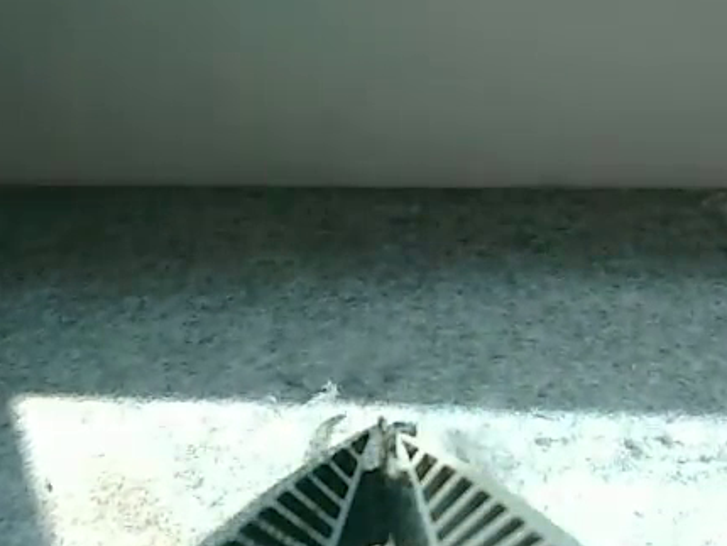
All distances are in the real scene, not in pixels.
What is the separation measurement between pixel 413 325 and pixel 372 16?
17.7cm

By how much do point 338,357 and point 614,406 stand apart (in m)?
0.120

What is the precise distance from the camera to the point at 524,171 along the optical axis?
0.458 meters

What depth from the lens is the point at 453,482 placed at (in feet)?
0.366

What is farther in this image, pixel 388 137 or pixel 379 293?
pixel 388 137

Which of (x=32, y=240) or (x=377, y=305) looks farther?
(x=32, y=240)

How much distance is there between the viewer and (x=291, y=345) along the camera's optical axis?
1.141 ft

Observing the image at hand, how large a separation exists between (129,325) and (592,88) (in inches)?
10.83

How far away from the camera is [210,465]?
0.290m

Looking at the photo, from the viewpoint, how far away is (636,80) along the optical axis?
1.369 feet

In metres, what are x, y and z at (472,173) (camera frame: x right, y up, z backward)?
(0.066, 0.061, -0.464)

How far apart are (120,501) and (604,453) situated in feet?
0.583

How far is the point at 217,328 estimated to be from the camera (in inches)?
14.34

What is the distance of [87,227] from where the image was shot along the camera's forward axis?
45.8cm

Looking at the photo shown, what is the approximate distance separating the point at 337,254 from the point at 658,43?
20.4cm

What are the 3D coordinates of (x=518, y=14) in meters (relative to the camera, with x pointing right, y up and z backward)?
(0.082, 0.136, -0.409)

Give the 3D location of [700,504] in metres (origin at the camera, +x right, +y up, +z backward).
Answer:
(0.117, -0.080, -0.252)

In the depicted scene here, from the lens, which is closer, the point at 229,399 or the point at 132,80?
the point at 229,399

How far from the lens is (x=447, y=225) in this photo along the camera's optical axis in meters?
0.428

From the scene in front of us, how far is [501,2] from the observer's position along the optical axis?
40.7 centimetres

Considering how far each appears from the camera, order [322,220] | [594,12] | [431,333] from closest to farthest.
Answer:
[431,333], [594,12], [322,220]

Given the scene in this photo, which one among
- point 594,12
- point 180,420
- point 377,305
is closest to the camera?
point 180,420

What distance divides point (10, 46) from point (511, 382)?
35.1 centimetres
